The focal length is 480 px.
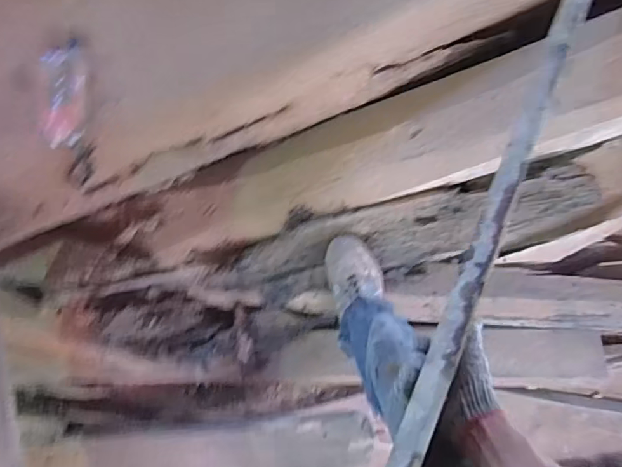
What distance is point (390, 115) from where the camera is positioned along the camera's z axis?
1.140m

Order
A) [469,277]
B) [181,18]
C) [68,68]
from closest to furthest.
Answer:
[469,277], [68,68], [181,18]

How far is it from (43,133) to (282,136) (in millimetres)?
510

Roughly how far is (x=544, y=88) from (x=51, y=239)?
1119 mm

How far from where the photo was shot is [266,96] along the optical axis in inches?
39.37

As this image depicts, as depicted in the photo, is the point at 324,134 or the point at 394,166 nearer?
the point at 394,166

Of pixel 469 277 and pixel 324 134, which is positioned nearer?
pixel 469 277

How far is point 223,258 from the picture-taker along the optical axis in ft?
3.709

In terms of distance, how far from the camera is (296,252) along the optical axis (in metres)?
1.124

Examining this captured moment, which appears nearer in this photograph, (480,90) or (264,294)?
(480,90)

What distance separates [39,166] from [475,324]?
0.787 m

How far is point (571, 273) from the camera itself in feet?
3.714

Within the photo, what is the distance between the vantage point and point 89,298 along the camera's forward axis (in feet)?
3.766

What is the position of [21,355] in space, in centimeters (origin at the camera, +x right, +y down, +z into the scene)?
(-73.2, 30.6, 116.5)

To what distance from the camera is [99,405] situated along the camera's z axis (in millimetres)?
1146

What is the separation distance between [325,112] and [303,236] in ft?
0.953

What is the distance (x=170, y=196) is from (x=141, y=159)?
23.2 centimetres

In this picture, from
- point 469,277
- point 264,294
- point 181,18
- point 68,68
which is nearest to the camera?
point 469,277

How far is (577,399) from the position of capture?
3.775 ft

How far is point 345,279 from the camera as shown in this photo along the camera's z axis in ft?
3.562

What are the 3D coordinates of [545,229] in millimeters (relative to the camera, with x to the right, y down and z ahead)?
(511, -13, 1111)

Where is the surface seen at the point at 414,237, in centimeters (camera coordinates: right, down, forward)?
(23.1, 0.6, 112.6)

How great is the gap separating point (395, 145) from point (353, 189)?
0.133 meters
